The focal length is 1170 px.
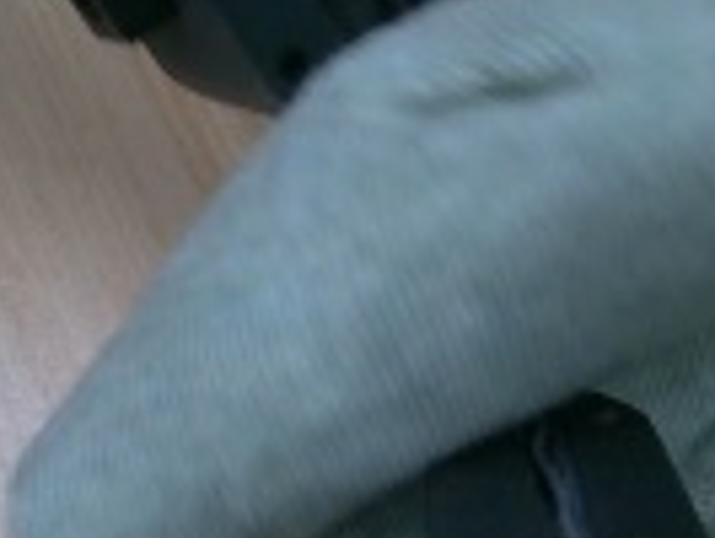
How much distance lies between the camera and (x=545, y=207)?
71 mm

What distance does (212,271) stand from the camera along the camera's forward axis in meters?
0.07

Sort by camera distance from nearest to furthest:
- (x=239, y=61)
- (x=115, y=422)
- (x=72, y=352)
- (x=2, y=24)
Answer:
(x=115, y=422)
(x=239, y=61)
(x=72, y=352)
(x=2, y=24)

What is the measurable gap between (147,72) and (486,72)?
3.11 inches

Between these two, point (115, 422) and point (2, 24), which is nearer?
point (115, 422)

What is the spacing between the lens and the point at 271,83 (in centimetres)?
9.5

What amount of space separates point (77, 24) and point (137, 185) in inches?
0.97

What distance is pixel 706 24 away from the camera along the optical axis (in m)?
0.07

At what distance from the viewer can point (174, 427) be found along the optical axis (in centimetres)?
6.8

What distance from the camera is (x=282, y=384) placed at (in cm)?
7.3

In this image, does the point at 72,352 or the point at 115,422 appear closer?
the point at 115,422

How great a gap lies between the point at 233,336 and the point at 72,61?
88 millimetres

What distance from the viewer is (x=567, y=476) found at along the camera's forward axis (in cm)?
7.8

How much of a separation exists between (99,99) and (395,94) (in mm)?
81

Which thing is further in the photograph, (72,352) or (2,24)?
(2,24)

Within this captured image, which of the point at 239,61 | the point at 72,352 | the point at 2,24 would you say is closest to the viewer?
the point at 239,61

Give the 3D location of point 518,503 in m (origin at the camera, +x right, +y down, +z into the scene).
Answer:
(0.011, 0.015, 0.074)

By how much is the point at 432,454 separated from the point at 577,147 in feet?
0.07

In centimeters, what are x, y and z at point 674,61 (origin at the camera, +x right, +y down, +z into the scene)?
(1.9, -1.2, 7.1)

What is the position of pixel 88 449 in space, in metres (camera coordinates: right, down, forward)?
(-0.016, 0.011, 0.069)

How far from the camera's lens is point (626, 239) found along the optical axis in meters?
0.07

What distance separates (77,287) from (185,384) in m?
0.07

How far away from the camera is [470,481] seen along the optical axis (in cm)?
7.7
